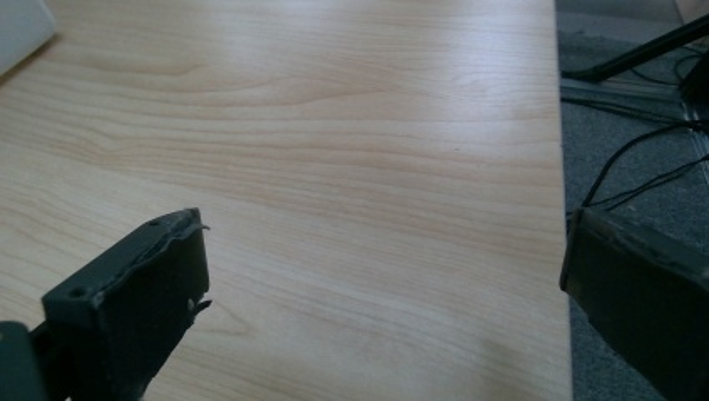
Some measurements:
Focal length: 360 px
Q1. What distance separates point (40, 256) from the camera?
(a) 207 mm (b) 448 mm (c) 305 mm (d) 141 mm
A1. d

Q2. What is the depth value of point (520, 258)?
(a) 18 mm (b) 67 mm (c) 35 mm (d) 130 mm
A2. d

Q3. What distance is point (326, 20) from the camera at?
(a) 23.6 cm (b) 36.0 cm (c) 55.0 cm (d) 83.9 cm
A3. a

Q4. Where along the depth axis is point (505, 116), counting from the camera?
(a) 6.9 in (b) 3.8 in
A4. a

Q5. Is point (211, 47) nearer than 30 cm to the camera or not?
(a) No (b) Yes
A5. b

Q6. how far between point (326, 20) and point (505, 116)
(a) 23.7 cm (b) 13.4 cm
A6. b

